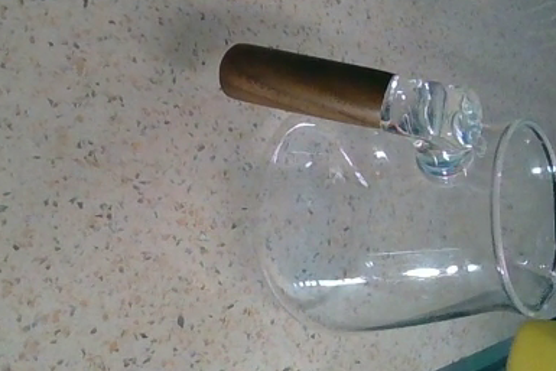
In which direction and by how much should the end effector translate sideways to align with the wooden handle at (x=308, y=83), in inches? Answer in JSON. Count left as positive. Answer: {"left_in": -1.0}
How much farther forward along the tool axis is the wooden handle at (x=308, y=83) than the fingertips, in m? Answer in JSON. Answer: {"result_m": 0.119}
